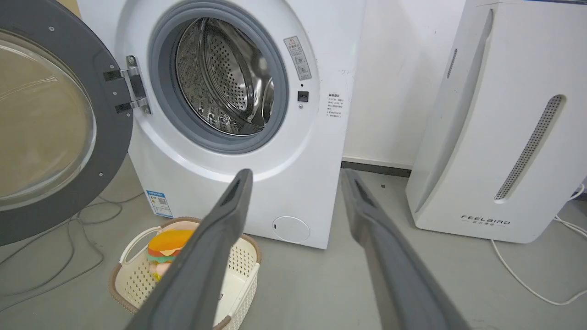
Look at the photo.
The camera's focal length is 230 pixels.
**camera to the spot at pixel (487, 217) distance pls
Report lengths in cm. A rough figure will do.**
About 69 centimeters.

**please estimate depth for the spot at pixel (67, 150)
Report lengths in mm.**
About 447 millimeters.

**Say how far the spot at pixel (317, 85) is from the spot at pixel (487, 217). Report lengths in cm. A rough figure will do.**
About 70 centimeters.

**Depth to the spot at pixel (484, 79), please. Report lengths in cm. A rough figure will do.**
About 50 centimeters.

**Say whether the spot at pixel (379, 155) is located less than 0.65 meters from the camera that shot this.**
No.

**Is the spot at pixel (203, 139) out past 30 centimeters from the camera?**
Yes.

